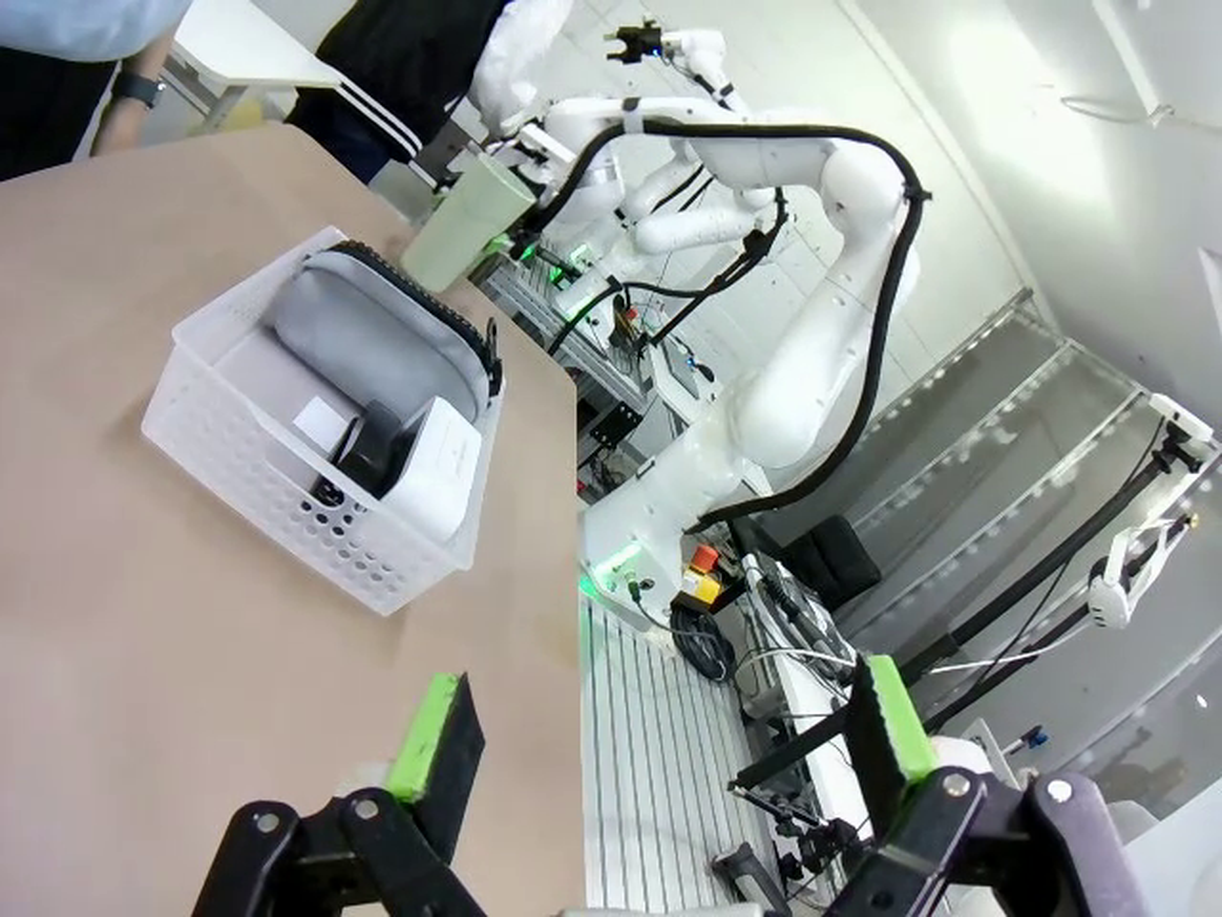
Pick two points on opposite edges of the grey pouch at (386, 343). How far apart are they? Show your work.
Real size ≈ 10.8 cm
Edges: (353, 400), (419, 288)
Apparent size = √((419 - 353)² + (400 - 288)²) = 130 px
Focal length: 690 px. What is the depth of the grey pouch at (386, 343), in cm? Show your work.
Depth = focal length × real size / apparent size = 690 × 10.8 / 130 = 57.3 cm
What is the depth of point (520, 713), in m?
0.496
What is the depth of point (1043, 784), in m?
0.092
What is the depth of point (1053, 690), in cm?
267.1
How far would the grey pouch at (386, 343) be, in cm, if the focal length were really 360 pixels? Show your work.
Depth = focal length × real size / apparent size = 360 × 10.8 / 130 = 29.9 cm
